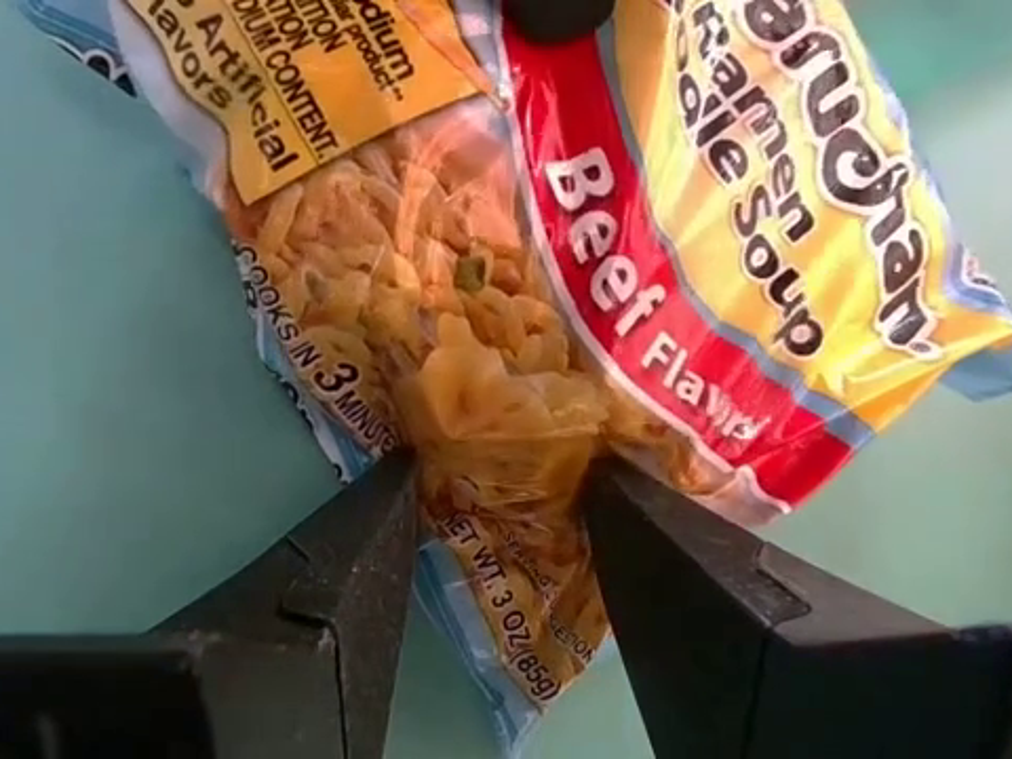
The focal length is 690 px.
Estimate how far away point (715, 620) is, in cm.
6.9
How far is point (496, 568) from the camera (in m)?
0.101
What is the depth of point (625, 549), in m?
0.091
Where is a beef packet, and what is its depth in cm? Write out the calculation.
Position in the image: (601, 249)
Opposite edges: (293, 387), (856, 39)
Span in the image = √((856 - 293)² + (387 - 39)²) = 662 px
Real span ≈ 9.6 cm
Distance = focal length · real span / span in the image = 690 · 9.6 / 662 = 10.0 cm
